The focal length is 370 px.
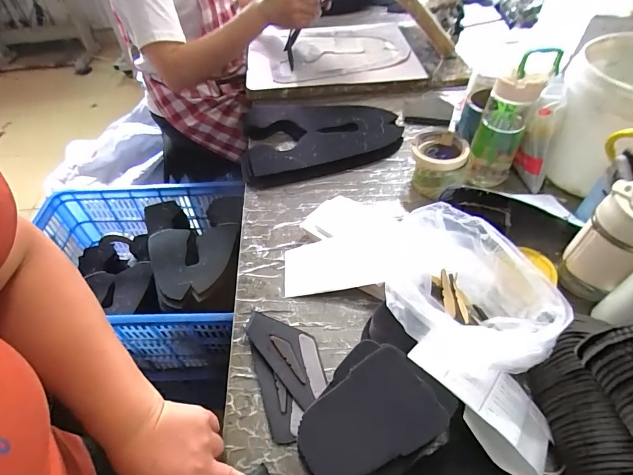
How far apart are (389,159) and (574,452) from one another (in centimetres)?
52.4

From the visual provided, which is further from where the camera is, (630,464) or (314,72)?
(314,72)

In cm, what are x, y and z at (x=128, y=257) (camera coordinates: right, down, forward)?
(-60.9, 6.5, 114.7)

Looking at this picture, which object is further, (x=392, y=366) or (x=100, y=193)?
(x=100, y=193)

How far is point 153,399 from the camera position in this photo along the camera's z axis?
36.3cm

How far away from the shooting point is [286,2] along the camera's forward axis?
2.345 ft

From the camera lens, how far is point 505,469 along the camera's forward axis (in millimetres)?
374

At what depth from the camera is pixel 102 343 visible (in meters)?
0.346

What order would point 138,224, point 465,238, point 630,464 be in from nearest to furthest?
point 630,464 → point 465,238 → point 138,224

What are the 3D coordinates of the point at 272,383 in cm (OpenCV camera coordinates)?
(-5.5, 18.0, 45.0)

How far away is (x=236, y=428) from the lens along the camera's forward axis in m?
0.420

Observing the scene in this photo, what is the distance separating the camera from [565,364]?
400 mm

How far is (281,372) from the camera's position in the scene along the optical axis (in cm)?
45.4

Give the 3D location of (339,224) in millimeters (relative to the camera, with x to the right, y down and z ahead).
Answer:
(35, -21, 588)

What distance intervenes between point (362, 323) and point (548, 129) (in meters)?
0.440

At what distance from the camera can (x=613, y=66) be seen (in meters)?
0.636

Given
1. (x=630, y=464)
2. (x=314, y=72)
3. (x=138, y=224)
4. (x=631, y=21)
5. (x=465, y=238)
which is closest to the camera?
(x=630, y=464)

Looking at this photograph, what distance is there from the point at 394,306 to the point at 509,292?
142mm

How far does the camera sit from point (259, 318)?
1.610 feet

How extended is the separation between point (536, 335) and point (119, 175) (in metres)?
1.782

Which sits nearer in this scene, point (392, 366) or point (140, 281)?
point (392, 366)

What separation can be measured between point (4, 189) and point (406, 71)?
88.5 cm

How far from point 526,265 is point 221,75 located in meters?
0.863
